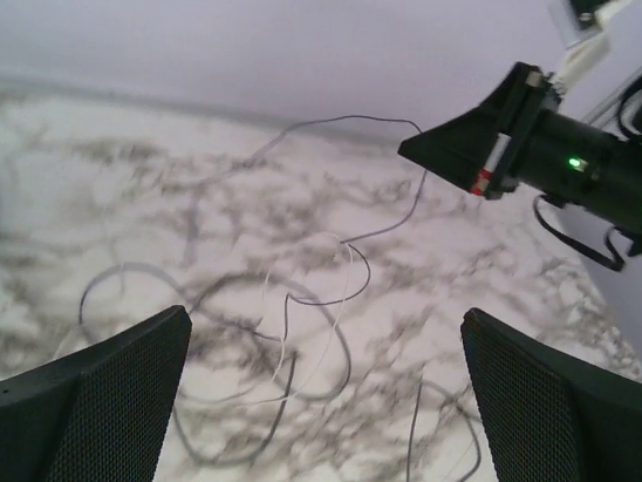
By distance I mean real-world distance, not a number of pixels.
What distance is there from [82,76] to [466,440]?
60.3 cm

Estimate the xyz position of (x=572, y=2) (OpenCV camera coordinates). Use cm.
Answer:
(17.5, -16.5, 31.8)

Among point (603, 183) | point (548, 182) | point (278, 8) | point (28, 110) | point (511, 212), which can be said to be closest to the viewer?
point (603, 183)

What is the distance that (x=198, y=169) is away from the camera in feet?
1.769

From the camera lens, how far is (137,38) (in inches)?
20.85

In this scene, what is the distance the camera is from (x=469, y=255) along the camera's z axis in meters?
0.658

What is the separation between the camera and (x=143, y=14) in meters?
0.511

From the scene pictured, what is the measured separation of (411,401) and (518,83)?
1.072 ft

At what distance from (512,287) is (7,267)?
0.610m

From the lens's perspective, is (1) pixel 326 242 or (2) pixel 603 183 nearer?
(2) pixel 603 183

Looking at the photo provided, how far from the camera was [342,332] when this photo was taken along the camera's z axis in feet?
1.629

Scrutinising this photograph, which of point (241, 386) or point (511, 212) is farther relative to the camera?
point (511, 212)

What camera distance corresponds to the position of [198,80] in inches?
23.34

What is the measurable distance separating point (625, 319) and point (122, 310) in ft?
2.625

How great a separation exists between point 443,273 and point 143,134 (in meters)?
0.413

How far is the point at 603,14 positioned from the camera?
0.312 meters

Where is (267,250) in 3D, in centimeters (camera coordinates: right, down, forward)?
(-5.9, 1.1, 51.6)

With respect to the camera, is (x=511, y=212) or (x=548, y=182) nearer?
(x=548, y=182)

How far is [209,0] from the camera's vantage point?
0.515 meters

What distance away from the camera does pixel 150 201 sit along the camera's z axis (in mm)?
489

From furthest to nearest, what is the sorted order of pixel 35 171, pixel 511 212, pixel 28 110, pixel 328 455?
pixel 511 212 > pixel 28 110 > pixel 35 171 > pixel 328 455

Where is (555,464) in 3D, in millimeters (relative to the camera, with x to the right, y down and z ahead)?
(46, 44, 86)

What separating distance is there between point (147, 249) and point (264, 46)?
0.294 metres
